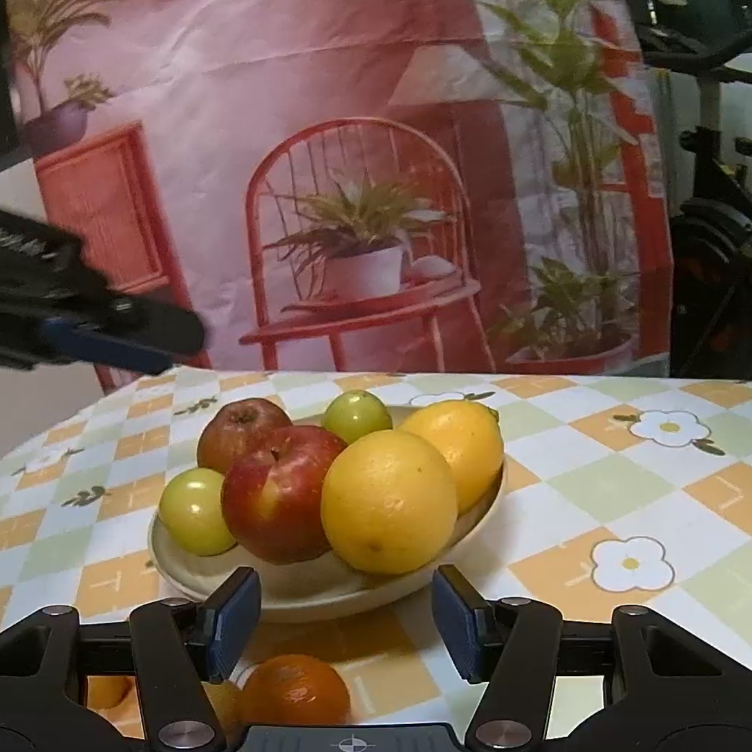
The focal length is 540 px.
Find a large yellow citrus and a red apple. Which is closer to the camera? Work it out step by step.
Large yellow citrus: at (390, 499), depth ~ 19.3 cm
Red apple: at (278, 495), depth ~ 23.1 cm
Comparison: 19.3 < 23.1
Answer: large yellow citrus
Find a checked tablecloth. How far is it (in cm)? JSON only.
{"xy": [696, 495], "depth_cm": 24.0}
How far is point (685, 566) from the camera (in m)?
0.200
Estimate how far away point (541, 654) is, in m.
0.076
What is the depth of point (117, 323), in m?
0.171
